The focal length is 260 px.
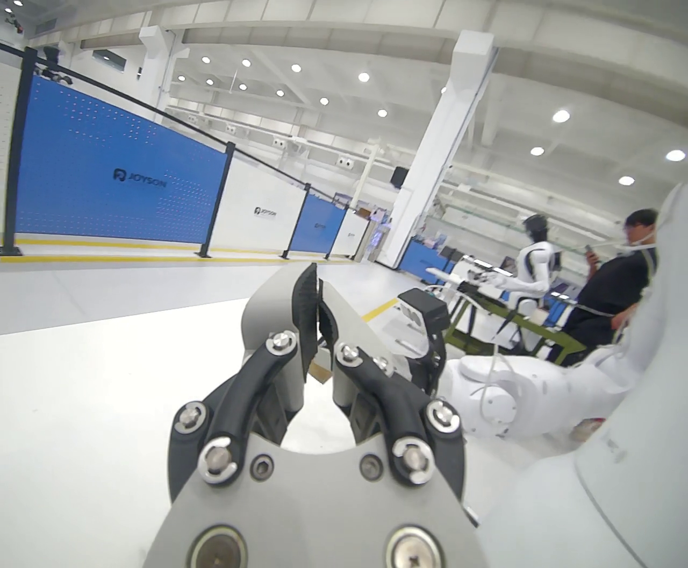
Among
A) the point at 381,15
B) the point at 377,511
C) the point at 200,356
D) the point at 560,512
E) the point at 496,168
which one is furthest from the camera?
the point at 496,168

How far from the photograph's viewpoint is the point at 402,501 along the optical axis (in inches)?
2.54

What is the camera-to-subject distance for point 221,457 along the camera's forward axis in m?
0.072

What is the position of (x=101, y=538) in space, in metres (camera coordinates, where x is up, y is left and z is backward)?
(-0.225, 0.201, -0.199)

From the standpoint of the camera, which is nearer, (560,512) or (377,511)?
(377,511)

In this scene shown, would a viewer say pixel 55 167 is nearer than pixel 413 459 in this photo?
No

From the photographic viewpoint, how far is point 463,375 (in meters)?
0.437

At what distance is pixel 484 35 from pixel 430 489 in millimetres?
6508

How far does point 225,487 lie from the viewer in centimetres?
6.8

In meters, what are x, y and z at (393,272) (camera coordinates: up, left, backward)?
(0.405, -1.880, -7.114)

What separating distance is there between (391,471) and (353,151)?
8.883 metres

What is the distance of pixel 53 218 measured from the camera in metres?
1.658

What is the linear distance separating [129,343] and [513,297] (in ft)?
9.003

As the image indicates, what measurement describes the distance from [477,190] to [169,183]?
7.879 m

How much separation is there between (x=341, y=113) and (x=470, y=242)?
5.613 m

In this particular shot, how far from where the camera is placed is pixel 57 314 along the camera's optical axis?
1.298 meters

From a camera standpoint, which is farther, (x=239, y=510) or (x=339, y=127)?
(x=339, y=127)

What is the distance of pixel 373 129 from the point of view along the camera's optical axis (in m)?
7.717

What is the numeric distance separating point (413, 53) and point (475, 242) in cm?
513.2

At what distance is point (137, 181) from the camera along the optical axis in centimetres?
196.6

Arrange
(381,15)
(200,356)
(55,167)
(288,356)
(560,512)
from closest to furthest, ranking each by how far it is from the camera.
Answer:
(288,356), (560,512), (200,356), (55,167), (381,15)

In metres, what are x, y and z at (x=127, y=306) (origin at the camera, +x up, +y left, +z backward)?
(-0.123, 1.265, -1.595)

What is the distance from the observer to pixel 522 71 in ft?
15.271
